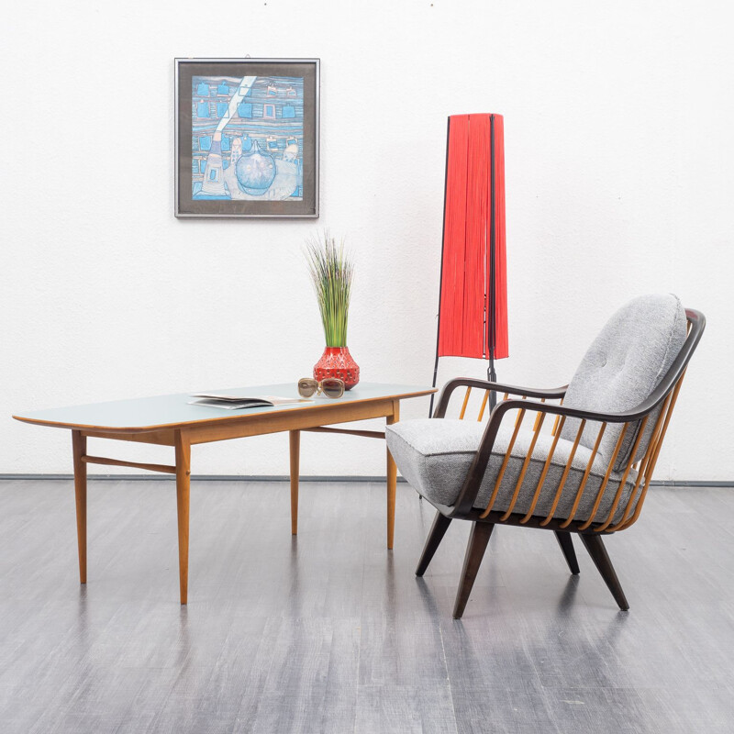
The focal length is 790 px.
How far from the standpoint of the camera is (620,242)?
3.72m

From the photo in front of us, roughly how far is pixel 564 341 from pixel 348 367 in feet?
4.75

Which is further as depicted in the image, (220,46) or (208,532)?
(220,46)

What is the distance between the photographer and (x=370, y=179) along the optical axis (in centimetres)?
374

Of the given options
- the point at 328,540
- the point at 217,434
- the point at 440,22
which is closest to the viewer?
the point at 217,434

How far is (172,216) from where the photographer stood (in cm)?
374

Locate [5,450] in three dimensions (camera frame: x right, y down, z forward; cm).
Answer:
(-175, 40, 381)

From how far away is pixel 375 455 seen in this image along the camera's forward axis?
382 cm

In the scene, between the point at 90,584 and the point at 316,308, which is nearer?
the point at 90,584

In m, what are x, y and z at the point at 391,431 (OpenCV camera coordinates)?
(0.07, 0.19, 2.36)

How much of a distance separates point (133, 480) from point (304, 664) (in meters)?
2.26

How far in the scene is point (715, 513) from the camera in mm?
3270

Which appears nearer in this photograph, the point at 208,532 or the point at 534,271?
the point at 208,532

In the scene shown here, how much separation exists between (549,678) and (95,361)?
2.76m

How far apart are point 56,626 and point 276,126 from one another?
8.13 feet

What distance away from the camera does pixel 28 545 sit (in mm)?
2705

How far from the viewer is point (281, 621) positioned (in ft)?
6.69

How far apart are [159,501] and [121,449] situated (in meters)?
0.58

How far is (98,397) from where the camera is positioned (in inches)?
150

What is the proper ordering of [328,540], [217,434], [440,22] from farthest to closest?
1. [440,22]
2. [328,540]
3. [217,434]

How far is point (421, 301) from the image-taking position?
3.76 meters

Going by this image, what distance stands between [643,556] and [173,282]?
7.87 ft

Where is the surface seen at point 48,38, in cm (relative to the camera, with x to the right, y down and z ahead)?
(-149, -154, 369)
